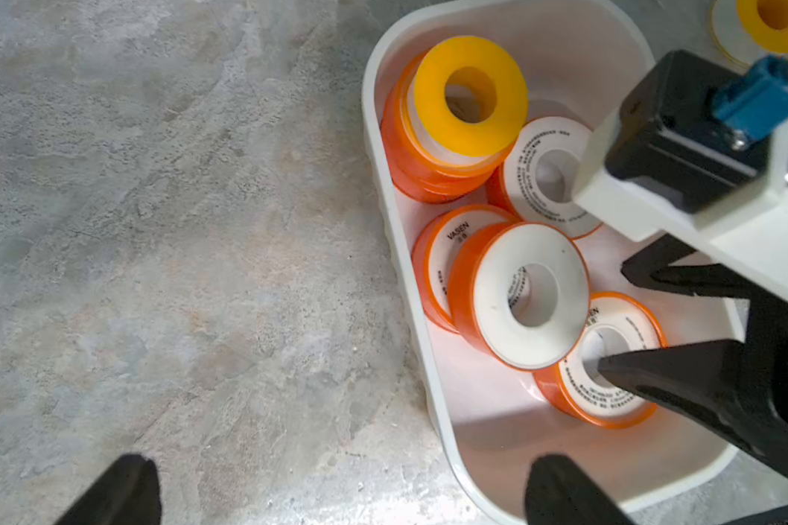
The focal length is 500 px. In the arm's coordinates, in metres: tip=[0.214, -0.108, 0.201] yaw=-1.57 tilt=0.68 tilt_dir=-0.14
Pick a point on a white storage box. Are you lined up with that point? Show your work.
White storage box: pixel (573, 41)
Where the gripper would land if lowered vertically: (305, 356)
Gap right in the image ≈ 0.158 m
Gap up in the image ≈ 0.173 m
Image right, in the arm's axes = (cos(yaw), sin(yaw)) = (cos(-1.57), sin(-1.57)) = (0.001, -1.000)
Image up, in the arm's axes = (-sin(yaw), cos(yaw)) = (1.000, 0.001)
Move = gap right × image right + gap up × image up = 0.158 × (0.001, -1.000) + 0.173 × (1.000, 0.001) = (0.173, -0.158) m
New position = tip + move = (0.214, -0.108) + (0.173, -0.158) = (0.387, -0.266) m
Length of the move = √(0.173² + (-0.158)²) = 0.234 m
Lined up (within 0.02 m)? 0.234 ≥ 0.02, so no
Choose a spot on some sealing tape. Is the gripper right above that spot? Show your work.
Sealing tape: pixel (528, 187)
Where the gripper would land if lowered vertically: (305, 356)
Gap right in the image ≈ 0.124 m
Gap up in the image ≈ 0.088 m
Image right, in the arm's axes = (cos(yaw), sin(yaw)) = (cos(-1.57), sin(-1.57)) = (0.001, -1.000)
Image up, in the arm's axes = (-sin(yaw), cos(yaw)) = (1.000, 0.001)
Move = gap right × image right + gap up × image up = 0.124 × (0.001, -1.000) + 0.088 × (1.000, 0.001) = (0.088, -0.124) m
New position = tip + move = (0.214, -0.108) + (0.088, -0.124) = (0.302, -0.232) m
Length of the move = √(0.088² + (-0.124)²) = 0.152 m
Lined up (within 0.02 m)? 0.152 ≥ 0.02, so no
